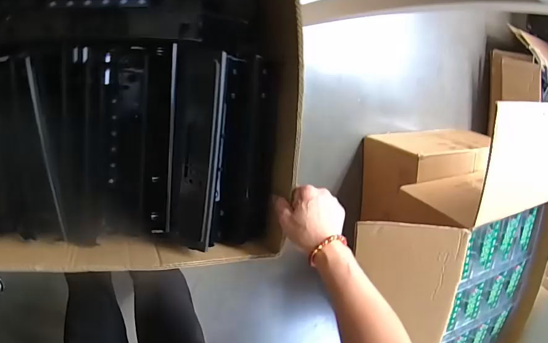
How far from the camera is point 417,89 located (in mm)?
1185

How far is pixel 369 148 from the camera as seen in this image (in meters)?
1.118

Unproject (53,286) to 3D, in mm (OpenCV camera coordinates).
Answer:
(-576, 300, 847)

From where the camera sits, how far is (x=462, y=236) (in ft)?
2.216

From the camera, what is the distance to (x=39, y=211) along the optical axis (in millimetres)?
418

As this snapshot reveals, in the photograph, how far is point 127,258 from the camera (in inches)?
17.59

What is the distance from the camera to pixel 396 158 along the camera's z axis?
0.963 m

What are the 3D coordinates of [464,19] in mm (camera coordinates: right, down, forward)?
(712, -541, 1152)

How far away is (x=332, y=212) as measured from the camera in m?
0.485

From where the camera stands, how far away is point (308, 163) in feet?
3.456

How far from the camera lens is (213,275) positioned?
42.35 inches

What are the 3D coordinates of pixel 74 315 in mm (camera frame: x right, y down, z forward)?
(-365, 268, 599)
